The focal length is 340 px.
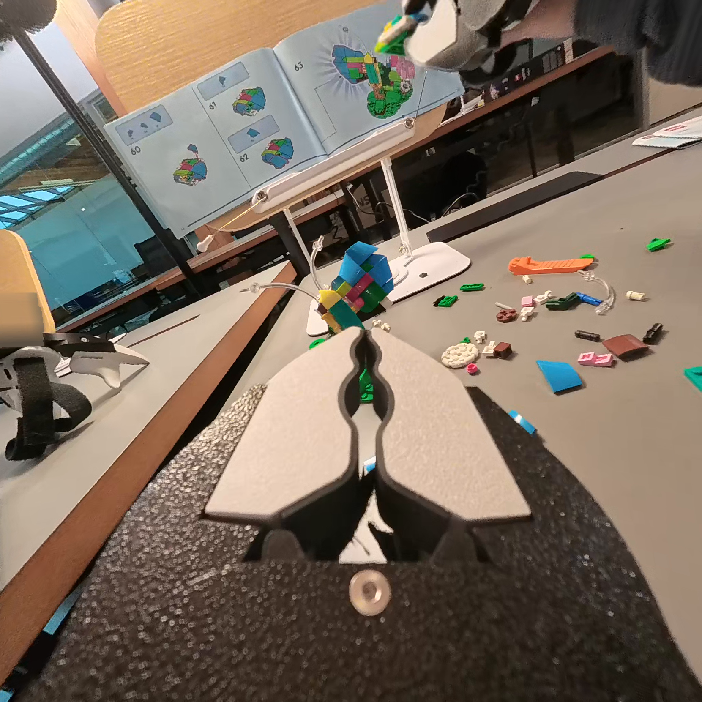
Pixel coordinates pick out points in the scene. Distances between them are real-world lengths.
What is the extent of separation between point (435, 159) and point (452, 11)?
59.80 inches

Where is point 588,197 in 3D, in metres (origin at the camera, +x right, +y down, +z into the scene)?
(0.309, -0.198, 0.430)

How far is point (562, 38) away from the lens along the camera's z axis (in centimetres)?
20.2

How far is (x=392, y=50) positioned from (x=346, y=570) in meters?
0.378

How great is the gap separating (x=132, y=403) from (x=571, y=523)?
405mm

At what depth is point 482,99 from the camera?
168.1 cm

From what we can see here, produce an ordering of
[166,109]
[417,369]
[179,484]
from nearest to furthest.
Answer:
[179,484]
[417,369]
[166,109]

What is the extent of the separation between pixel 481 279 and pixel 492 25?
214 mm

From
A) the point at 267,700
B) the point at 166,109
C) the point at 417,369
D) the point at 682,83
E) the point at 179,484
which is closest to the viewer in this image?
the point at 267,700

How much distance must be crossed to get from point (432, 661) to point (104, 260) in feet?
17.386

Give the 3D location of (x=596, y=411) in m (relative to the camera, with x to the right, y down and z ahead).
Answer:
(0.131, 0.033, 0.175)

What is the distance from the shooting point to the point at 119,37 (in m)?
0.359

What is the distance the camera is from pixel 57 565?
0.686ft

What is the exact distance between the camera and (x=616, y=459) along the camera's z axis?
0.150m

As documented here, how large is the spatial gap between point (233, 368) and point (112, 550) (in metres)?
0.433

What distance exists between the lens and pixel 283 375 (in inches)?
3.96

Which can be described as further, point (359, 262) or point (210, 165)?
point (210, 165)

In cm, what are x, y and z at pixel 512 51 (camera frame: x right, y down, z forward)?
(11.4, -20.9, 23.6)

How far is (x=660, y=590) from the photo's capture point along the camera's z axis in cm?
10.9

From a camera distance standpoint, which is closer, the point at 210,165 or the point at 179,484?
the point at 179,484

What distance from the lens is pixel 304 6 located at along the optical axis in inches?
15.08

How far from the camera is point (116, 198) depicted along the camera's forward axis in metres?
4.075
